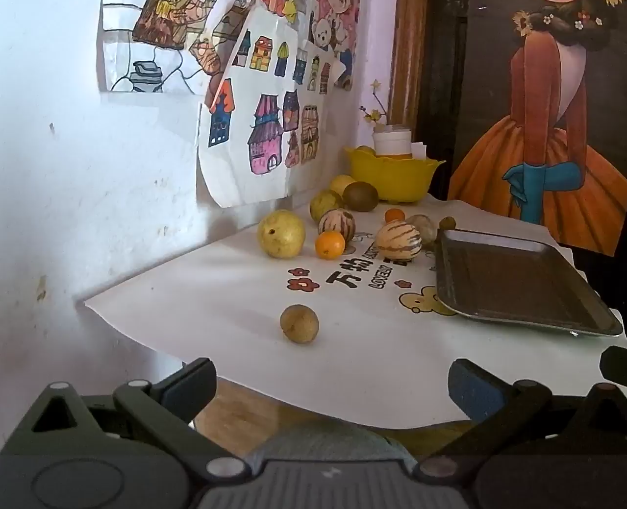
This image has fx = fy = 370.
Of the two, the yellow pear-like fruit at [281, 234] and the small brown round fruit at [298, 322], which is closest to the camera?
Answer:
The small brown round fruit
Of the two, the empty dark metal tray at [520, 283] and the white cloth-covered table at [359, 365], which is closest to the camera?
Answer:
The white cloth-covered table
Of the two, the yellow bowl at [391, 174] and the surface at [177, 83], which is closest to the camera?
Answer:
The surface at [177, 83]
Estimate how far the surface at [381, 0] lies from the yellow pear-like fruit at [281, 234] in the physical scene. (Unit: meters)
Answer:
~0.75 m
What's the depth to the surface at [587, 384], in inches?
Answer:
~8 in
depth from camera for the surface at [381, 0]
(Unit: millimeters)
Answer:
~737 mm
